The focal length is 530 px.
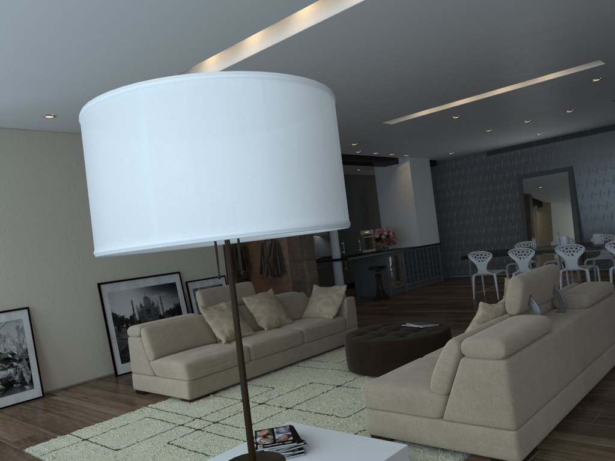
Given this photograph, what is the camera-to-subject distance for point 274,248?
9834 millimetres

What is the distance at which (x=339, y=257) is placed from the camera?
10.7 m

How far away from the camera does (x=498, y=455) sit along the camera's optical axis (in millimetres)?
2855

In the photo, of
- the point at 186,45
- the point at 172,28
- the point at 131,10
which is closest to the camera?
the point at 131,10

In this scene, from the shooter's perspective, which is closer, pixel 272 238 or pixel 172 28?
pixel 272 238

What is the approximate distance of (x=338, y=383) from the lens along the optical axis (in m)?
4.85

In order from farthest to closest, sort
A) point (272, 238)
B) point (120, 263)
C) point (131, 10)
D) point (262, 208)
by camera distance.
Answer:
1. point (120, 263)
2. point (131, 10)
3. point (272, 238)
4. point (262, 208)

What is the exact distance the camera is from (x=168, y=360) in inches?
197

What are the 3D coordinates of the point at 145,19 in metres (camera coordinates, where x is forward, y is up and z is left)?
(3.69, 1.46, 1.13)

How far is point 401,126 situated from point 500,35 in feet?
12.1

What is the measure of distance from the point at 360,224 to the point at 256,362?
30.5 ft

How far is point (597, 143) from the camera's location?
11243 millimetres

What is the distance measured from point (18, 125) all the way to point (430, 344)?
497 centimetres

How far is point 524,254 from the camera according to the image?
8.58 meters

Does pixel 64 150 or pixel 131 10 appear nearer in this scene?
pixel 131 10

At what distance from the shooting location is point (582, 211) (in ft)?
37.8

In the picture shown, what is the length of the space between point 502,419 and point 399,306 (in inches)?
263

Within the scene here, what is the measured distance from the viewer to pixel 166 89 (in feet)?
3.81

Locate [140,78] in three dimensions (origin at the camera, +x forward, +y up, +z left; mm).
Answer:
(4875, 1388, 1525)

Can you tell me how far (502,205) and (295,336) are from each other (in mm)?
8548

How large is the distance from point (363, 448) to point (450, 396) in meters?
0.58

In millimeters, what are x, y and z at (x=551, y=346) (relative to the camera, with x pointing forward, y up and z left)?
(3283, -716, -1505)
